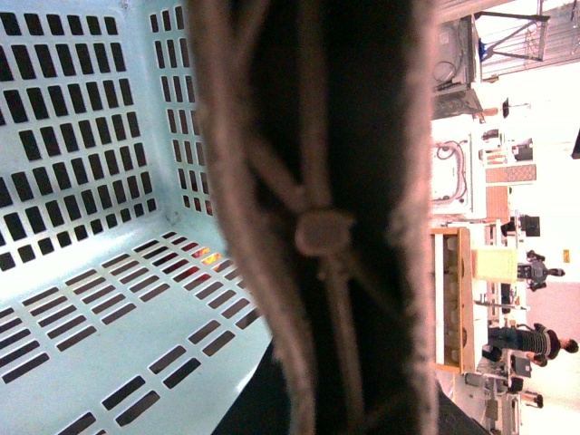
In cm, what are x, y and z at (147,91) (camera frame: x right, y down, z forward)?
(-11.9, -10.8, 30.1)

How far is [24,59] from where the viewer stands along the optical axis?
242 mm

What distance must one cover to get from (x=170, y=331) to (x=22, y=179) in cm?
15.3

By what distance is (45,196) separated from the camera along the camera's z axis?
0.275 metres

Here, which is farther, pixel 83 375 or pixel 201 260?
pixel 201 260

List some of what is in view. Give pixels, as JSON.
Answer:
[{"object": "brown handle", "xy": [317, 227]}]

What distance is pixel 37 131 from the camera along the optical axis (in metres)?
0.258

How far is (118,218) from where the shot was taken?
1.062ft

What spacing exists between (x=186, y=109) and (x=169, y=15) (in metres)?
0.069

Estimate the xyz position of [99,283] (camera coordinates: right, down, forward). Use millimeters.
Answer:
(-154, 50, 290)

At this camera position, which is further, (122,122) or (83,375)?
(122,122)

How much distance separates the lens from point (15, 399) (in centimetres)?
20.8

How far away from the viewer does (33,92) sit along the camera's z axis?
0.250 meters

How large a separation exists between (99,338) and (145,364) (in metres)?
0.044

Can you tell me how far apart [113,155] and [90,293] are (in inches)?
4.50

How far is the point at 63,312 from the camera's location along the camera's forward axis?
0.264 m

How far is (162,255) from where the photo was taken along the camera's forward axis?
0.317 m
